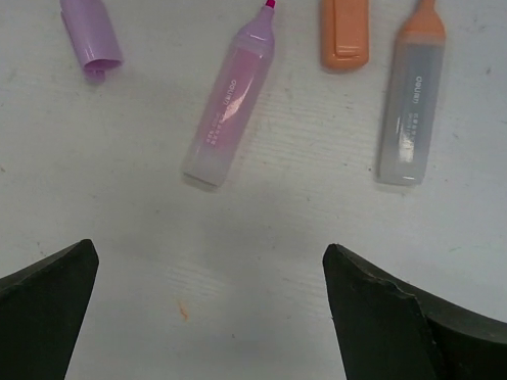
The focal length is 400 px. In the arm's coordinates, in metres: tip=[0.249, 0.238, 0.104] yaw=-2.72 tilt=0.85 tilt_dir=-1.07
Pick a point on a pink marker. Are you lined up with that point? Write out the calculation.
Pink marker: pixel (240, 80)
Spot straight below the gripper: (229, 232)
Gap right in the picture ≈ 0.007 m
Gap up in the picture ≈ 0.082 m
Picture right, in the arm's axes = (cos(yaw), sin(yaw)) = (cos(-2.72), sin(-2.72)) = (-0.912, -0.409)
Picture up, in the arm's axes = (-sin(yaw), cos(yaw)) = (0.409, -0.912)
Move = gap right × picture right + gap up × picture up = 0.007 × (-0.912, -0.409) + 0.082 × (0.409, -0.912) = (0.027, -0.078) m
New position = tip + move = (0.249, 0.238) + (0.027, -0.078) = (0.276, 0.160) m
Length of the move = √(0.027² + (-0.078)²) = 0.083 m
Lined up (within 0.02 m)? 0.083 ≥ 0.02, so no
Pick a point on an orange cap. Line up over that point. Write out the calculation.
Orange cap: pixel (344, 3)
Spot straight below the gripper: (229, 232)
Gap right in the picture ≈ 0.060 m
Gap up in the picture ≈ 0.119 m
Picture right, in the arm's axes = (cos(yaw), sin(yaw)) = (cos(-2.72), sin(-2.72)) = (-0.912, -0.409)
Picture up, in the arm's axes = (-sin(yaw), cos(yaw)) = (0.409, -0.912)
Move = gap right × picture right + gap up × picture up = 0.060 × (-0.912, -0.409) + 0.119 × (0.409, -0.912) = (-0.006, -0.133) m
New position = tip + move = (0.249, 0.238) + (-0.006, -0.133) = (0.243, 0.105) m
Length of the move = √((-0.006)² + (-0.133)²) = 0.133 m
Already lined up (within 0.02 m)? 0.133 ≥ 0.02, so no
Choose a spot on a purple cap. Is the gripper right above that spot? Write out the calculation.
Purple cap: pixel (86, 18)
Spot straight below the gripper: (229, 232)
Gap right in the picture ≈ -0.073 m
Gap up in the picture ≈ 0.114 m
Picture right, in the arm's axes = (cos(yaw), sin(yaw)) = (cos(-2.72), sin(-2.72)) = (-0.912, -0.409)
Picture up, in the arm's axes = (-sin(yaw), cos(yaw)) = (0.409, -0.912)
Move = gap right × picture right + gap up × picture up = -0.073 × (-0.912, -0.409) + 0.114 × (0.409, -0.912) = (0.113, -0.074) m
New position = tip + move = (0.249, 0.238) + (0.113, -0.074) = (0.362, 0.164) m
Length of the move = √(0.113² + (-0.074)²) = 0.135 m
Lined up (within 0.02 m)? 0.135 ≥ 0.02, so no
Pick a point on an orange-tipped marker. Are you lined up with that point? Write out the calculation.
Orange-tipped marker: pixel (422, 35)
Spot straight below the gripper: (229, 232)
Gap right in the picture ≈ 0.100 m
Gap up in the picture ≈ 0.104 m
Picture right, in the arm's axes = (cos(yaw), sin(yaw)) = (cos(-2.72), sin(-2.72)) = (-0.912, -0.409)
Picture up, in the arm's axes = (-sin(yaw), cos(yaw)) = (0.409, -0.912)
Move = gap right × picture right + gap up × picture up = 0.100 × (-0.912, -0.409) + 0.104 × (0.409, -0.912) = (-0.049, -0.136) m
New position = tip + move = (0.249, 0.238) + (-0.049, -0.136) = (0.200, 0.102) m
Length of the move = √((-0.049)² + (-0.136)²) = 0.145 m
Lined up (within 0.02 m)? 0.145 ≥ 0.02, so no
